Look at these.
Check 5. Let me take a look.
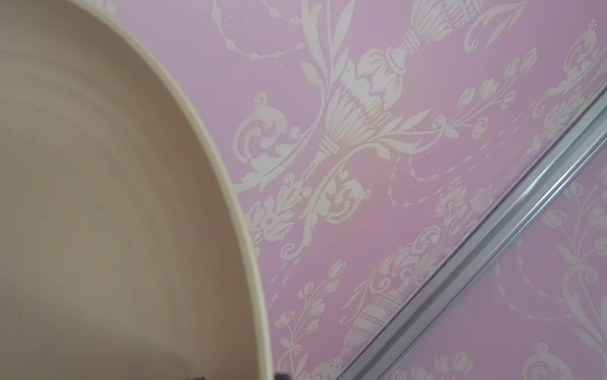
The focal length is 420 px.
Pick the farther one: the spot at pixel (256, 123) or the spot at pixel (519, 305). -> spot at pixel (519, 305)
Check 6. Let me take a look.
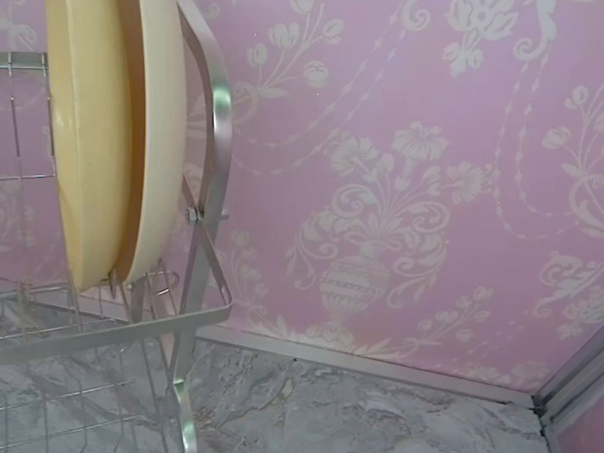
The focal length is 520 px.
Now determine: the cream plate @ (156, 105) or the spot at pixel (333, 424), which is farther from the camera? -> spot at pixel (333, 424)
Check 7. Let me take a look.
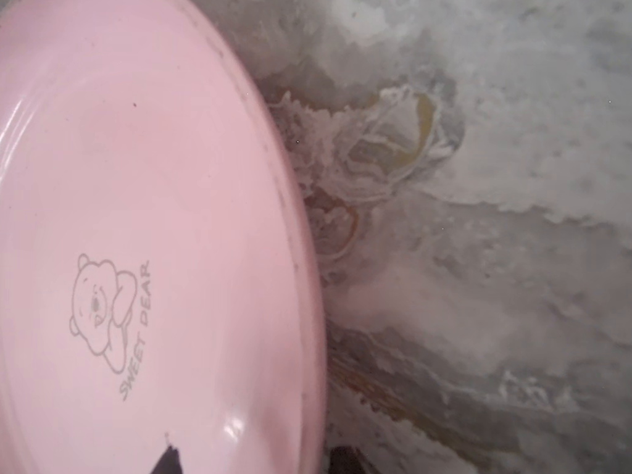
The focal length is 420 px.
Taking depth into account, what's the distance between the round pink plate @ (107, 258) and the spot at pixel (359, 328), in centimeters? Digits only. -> 9.1
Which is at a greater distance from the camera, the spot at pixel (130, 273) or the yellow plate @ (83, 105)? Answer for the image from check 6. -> spot at pixel (130, 273)
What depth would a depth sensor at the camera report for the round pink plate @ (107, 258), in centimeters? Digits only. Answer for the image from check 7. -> 13.7
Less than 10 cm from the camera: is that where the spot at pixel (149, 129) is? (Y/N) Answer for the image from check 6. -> N
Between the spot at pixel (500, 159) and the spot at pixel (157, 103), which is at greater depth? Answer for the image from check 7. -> spot at pixel (157, 103)
